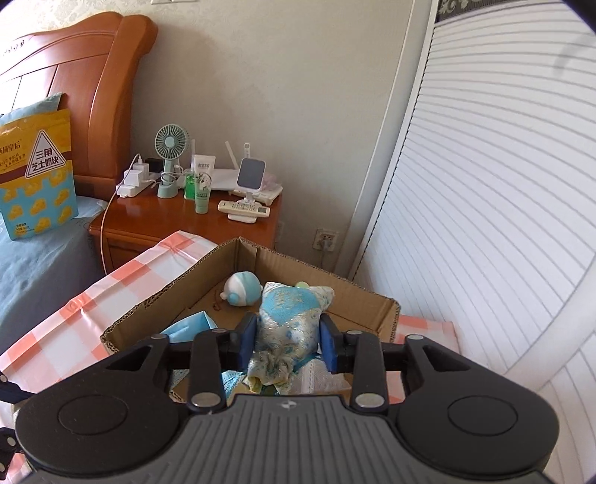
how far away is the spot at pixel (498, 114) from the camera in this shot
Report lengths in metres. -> 0.337
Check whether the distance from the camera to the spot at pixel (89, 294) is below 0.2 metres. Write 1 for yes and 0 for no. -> 0
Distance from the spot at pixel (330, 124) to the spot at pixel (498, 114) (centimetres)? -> 54.4
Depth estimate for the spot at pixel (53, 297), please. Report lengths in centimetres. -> 45.2
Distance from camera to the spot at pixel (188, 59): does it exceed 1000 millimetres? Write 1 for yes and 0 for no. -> 0
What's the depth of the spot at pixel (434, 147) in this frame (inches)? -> 22.5
